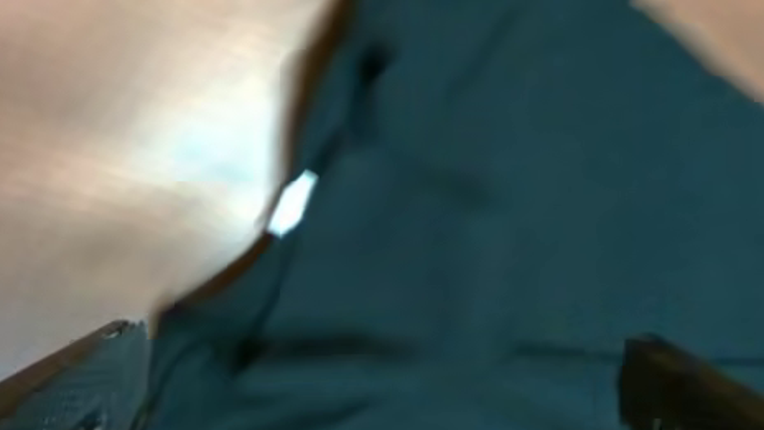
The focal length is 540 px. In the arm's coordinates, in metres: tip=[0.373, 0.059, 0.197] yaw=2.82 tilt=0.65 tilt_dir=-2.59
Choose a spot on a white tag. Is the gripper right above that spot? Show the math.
White tag: at (288, 211)
Going straight down, the gripper lands at: (212, 235)
Offset right in the picture ≈ 0.040 m
Offset up in the picture ≈ 0.012 m
Picture right, in the arm's axes = (cos(yaw), sin(yaw)) = (cos(2.82), sin(2.82)) = (-0.949, 0.316)
Picture up, in the arm's axes = (-sin(yaw), cos(yaw)) = (-0.316, -0.949)
Move = offset right × picture right + offset up × picture up = 0.040 × (-0.949, 0.316) + 0.012 × (-0.316, -0.949) = (-0.042, 0.001) m
Goal = tip + move = (0.373, 0.059) + (-0.042, 0.001) = (0.331, 0.060) m
Length of the move = √((-0.042)² + 0.001²) = 0.042 m
Lined up (within 0.02 m)? 0.042 ≥ 0.02, so no
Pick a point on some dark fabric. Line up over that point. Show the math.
Dark fabric: at (570, 203)
Going straight down, the gripper lands at: (212, 235)
Offset right in the picture ≈ 0.244 m
Offset up in the picture ≈ 0.015 m
Picture right, in the arm's axes = (cos(yaw), sin(yaw)) = (cos(2.82), sin(2.82)) = (-0.949, 0.316)
Picture up, in the arm's axes = (-sin(yaw), cos(yaw)) = (-0.316, -0.949)
Move = offset right × picture right + offset up × picture up = 0.244 × (-0.949, 0.316) + 0.015 × (-0.316, -0.949) = (-0.236, 0.063) m
Goal = tip + move = (0.373, 0.059) + (-0.236, 0.063) = (0.137, 0.122) m
Length of the move = √((-0.236)² + 0.063²) = 0.244 m
Lined up to begin with (within 0.02 m)? 0.244 ≥ 0.02, so no
